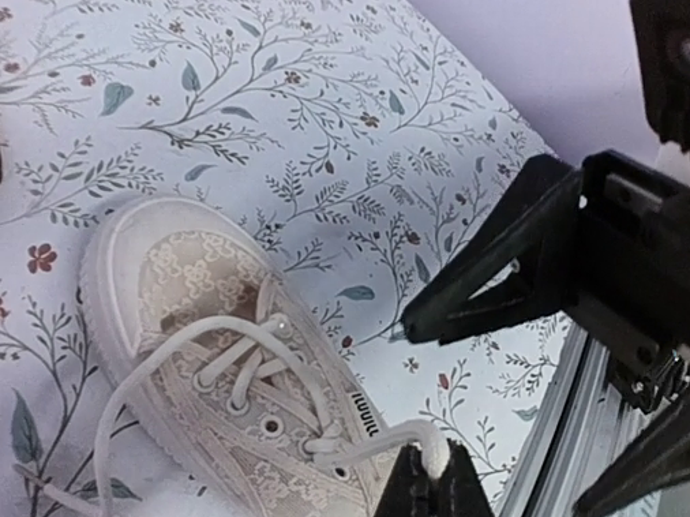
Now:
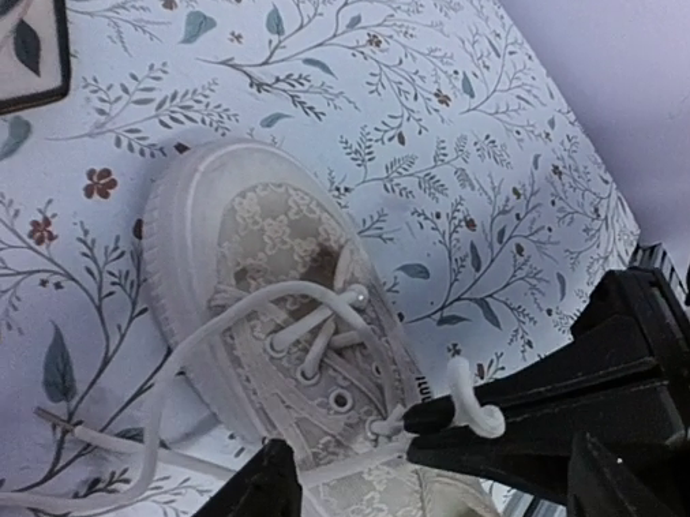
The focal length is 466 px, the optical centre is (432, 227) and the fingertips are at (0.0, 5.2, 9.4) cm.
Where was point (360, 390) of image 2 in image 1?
[290, 414]
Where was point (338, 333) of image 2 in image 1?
[265, 362]
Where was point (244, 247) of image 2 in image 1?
[167, 295]
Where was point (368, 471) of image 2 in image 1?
[306, 491]
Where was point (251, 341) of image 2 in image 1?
[179, 381]
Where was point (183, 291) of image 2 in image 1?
[115, 343]
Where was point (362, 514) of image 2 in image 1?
out of view
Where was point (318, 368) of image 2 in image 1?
[246, 398]
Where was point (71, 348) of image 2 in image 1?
[34, 412]
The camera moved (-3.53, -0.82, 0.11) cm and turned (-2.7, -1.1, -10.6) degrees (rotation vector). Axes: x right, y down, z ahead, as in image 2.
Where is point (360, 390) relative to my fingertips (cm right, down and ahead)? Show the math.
Match in image 1: (290, 414)
Lens distortion: too large to triangulate
Depth ~ 16.4 cm
Right of the camera ~ -2.6 cm
Down from the camera ~ 6.0 cm
From the fingertips = (right, down, depth) - fingertips = (-2.6, 6.0, 16.4) - (0.0, 5.2, 9.4) = (-2.6, 0.8, 7.0) cm
Between the fingers? no
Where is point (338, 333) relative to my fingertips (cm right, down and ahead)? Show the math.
Match in image 1: (265, 362)
Lens distortion: too large to triangulate
Depth ~ 17.6 cm
Right of the camera = (x - centre x) * depth / focal length = (338 - 432) * 17.6 / 466 = -3.6 cm
Down from the camera = (y - centre y) * depth / focal length = (333 - 227) * 17.6 / 466 = 4.0 cm
From the fingertips = (right, down, depth) - fingertips = (-3.6, 4.0, 17.6) - (0.0, 5.2, 9.4) = (-3.6, -1.2, 8.2) cm
Between the fingers? no
